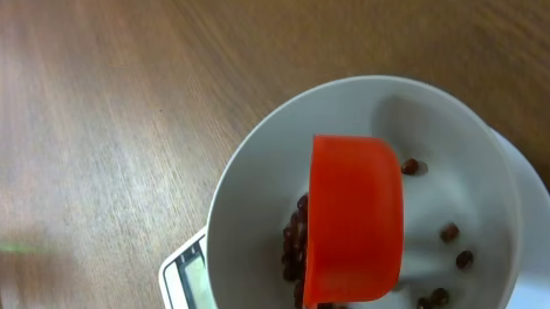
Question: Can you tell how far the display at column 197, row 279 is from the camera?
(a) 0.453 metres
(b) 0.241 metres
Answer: (b)

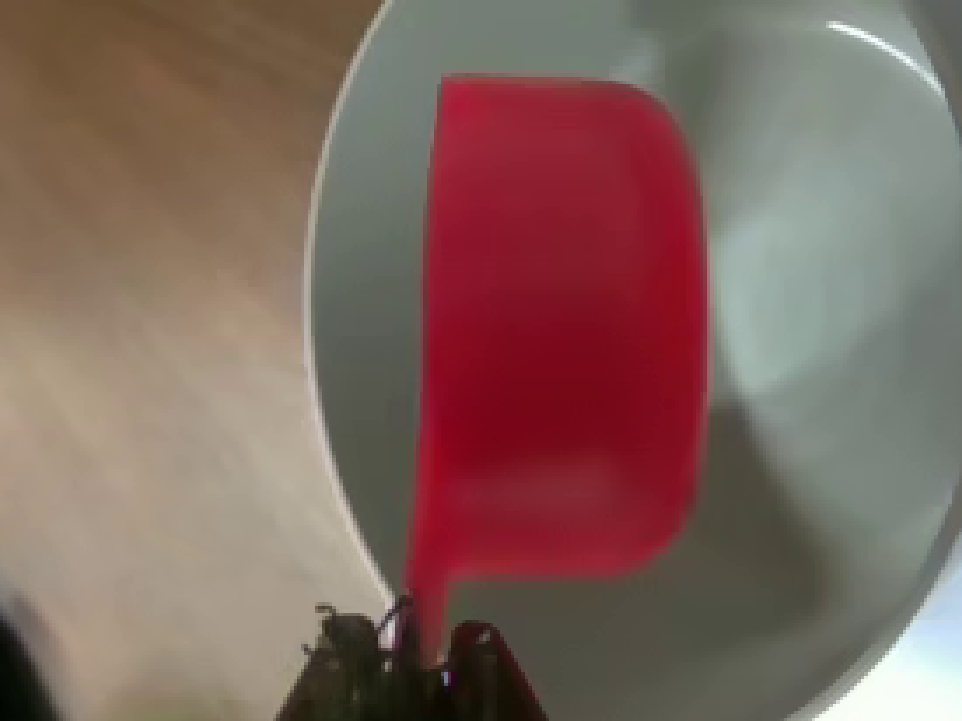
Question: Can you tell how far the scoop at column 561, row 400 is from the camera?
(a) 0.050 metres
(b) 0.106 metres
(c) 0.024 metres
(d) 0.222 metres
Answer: (b)

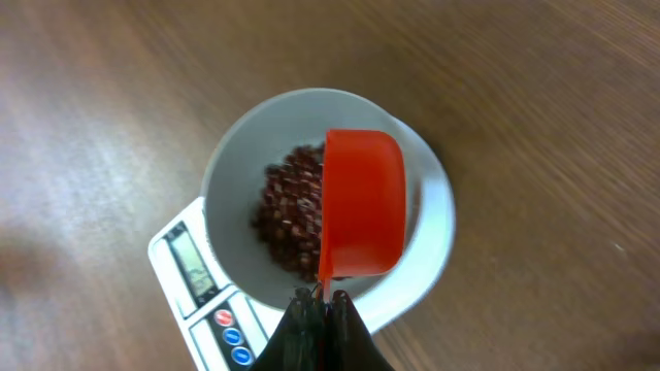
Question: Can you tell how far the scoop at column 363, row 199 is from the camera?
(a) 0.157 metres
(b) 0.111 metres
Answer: (b)

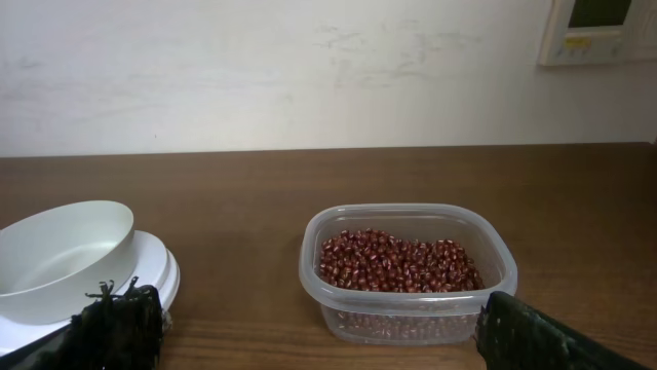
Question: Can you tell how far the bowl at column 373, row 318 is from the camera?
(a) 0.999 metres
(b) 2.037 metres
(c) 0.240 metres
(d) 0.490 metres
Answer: (c)

